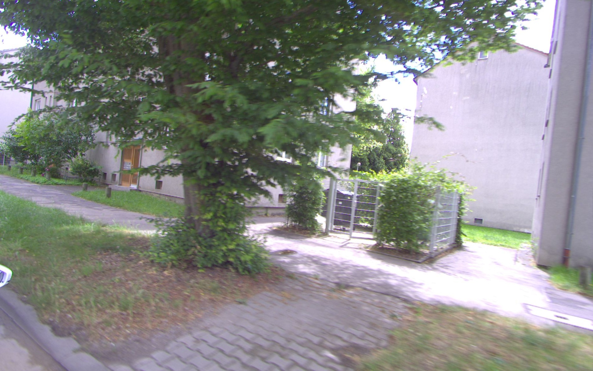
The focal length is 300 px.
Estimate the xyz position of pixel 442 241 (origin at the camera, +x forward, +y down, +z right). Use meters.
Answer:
(8.83, 1.32, 4.19)

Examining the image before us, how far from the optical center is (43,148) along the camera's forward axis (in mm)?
16075

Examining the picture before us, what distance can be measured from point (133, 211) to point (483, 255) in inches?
429

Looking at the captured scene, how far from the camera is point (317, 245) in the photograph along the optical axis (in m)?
7.59

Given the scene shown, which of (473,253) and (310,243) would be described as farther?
(473,253)

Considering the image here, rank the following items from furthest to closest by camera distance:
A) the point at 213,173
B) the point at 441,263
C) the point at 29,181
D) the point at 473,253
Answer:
the point at 29,181, the point at 473,253, the point at 441,263, the point at 213,173

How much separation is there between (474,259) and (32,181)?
63.2 feet

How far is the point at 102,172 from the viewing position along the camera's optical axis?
654 inches

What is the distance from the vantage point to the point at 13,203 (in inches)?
290

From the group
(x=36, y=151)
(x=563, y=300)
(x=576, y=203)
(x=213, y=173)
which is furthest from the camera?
(x=36, y=151)

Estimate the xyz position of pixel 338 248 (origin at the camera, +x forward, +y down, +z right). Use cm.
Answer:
(746, 129, 99)

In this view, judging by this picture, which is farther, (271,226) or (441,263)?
(271,226)

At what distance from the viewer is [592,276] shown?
6.82m

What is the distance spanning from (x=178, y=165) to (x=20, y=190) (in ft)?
38.1

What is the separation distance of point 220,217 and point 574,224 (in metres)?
8.91

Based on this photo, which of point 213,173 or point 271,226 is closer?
point 213,173

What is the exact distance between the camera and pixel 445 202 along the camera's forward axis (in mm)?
8543

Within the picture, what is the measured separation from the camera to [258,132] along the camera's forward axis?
317cm

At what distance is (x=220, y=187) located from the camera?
409 centimetres

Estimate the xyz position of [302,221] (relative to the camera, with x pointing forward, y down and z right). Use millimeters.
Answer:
(9523, 839, 135)

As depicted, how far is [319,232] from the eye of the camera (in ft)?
30.5

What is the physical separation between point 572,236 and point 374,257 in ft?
17.8

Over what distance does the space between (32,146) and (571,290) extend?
23.5 metres
